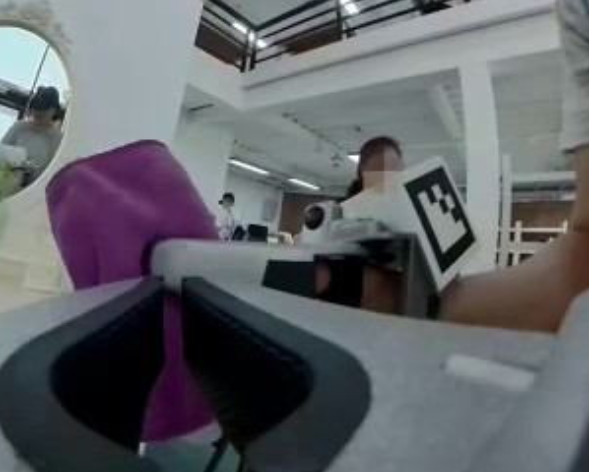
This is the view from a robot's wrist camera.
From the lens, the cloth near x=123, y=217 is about 12 centimetres away.
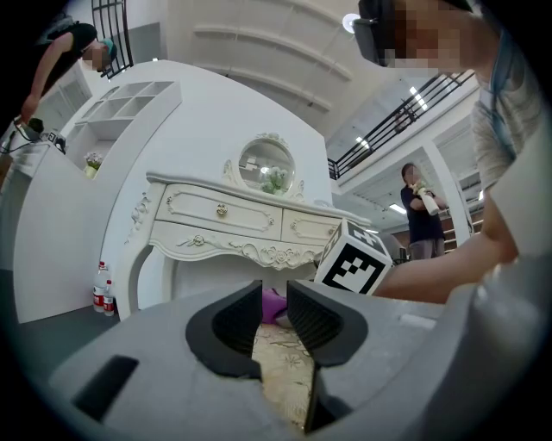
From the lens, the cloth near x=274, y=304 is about 19 centimetres away.
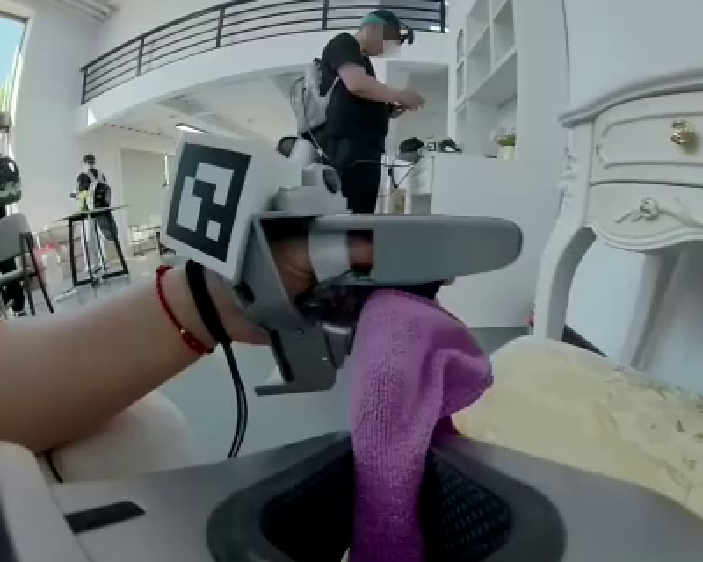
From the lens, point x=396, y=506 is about 7 centimetres away.
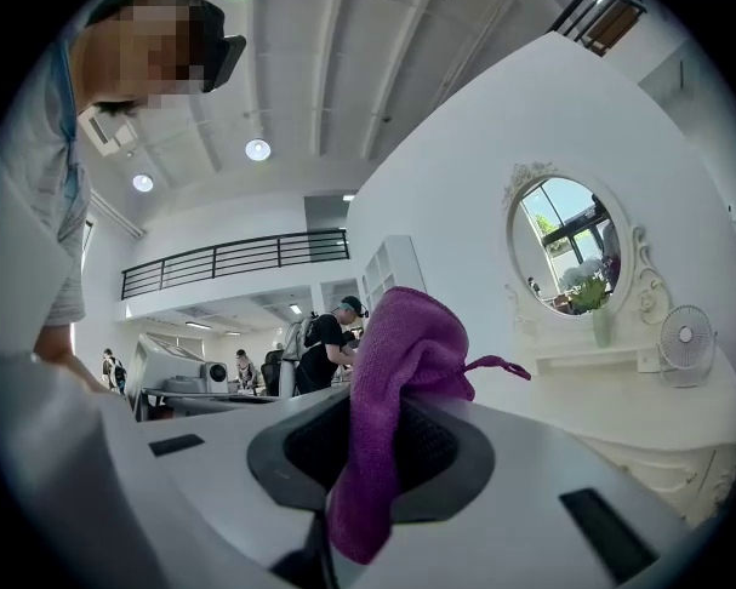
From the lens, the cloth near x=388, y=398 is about 9 centimetres away.
